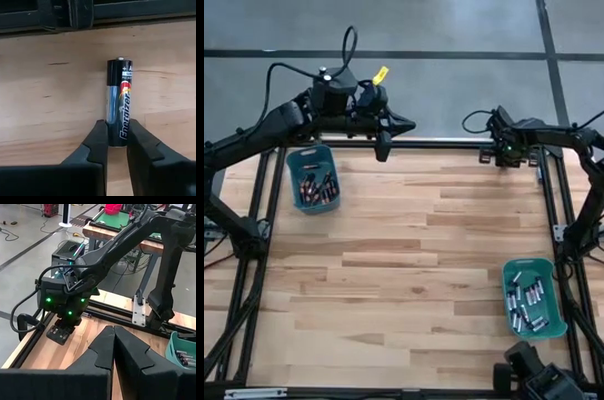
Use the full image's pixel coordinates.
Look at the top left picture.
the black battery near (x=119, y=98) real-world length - 2 in
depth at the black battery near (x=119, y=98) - 4 in
